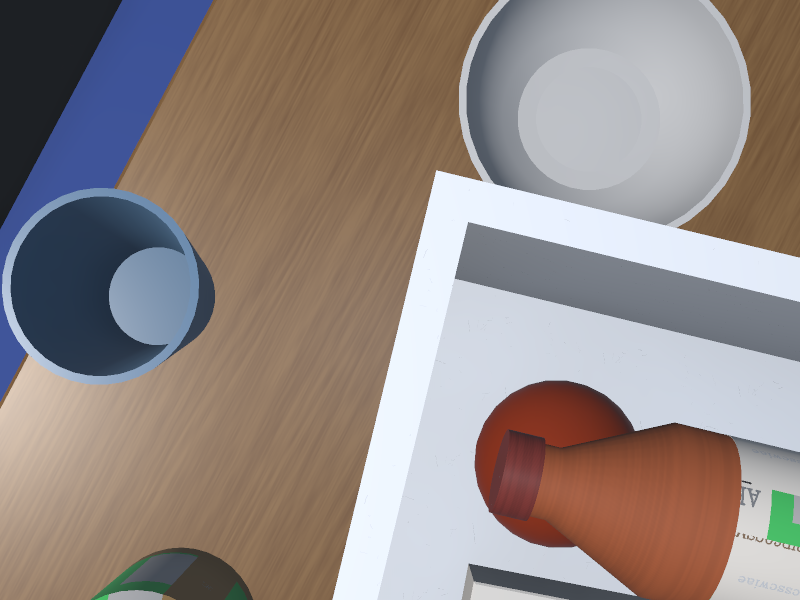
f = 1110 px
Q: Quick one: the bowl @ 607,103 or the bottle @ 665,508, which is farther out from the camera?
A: the bowl
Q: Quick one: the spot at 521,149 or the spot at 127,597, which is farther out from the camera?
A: the spot at 521,149
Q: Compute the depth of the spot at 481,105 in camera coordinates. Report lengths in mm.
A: 465 mm
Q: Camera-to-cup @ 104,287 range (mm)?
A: 476 mm
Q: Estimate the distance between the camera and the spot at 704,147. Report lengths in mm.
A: 465 mm
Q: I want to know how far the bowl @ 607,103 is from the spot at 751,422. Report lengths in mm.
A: 152 mm
